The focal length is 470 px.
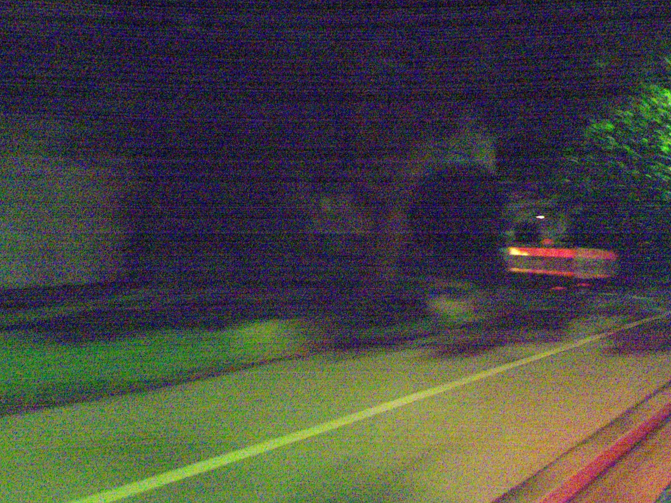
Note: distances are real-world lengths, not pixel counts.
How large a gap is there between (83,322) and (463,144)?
23.2 meters

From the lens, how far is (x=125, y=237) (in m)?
12.8

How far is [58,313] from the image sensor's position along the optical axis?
24.9ft

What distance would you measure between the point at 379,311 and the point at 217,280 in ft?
14.6

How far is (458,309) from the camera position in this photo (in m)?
8.01

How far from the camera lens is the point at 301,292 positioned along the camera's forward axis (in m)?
10.6

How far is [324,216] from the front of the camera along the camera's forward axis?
2560 centimetres

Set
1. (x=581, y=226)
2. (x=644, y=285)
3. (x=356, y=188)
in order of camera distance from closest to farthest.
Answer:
(x=356, y=188), (x=644, y=285), (x=581, y=226)

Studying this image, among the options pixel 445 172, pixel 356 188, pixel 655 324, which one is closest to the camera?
pixel 655 324

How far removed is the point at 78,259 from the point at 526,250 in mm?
13874

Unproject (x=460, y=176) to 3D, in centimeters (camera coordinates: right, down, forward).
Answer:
(535, -310, 2041)

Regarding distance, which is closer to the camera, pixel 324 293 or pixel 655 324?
pixel 655 324

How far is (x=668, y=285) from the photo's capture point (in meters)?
14.1

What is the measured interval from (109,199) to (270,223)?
15.2ft

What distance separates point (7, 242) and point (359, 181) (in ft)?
27.3

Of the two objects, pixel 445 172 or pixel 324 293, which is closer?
pixel 324 293

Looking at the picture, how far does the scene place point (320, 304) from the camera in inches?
350

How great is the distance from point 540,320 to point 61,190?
1113 cm

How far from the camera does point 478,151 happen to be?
27552 millimetres

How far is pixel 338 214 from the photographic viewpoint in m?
24.9

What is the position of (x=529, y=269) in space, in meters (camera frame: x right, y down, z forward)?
(6.55, 0.58, 16.27)

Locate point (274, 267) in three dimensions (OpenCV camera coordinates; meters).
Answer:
(-1.57, 0.39, 11.97)

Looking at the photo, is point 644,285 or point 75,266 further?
point 644,285
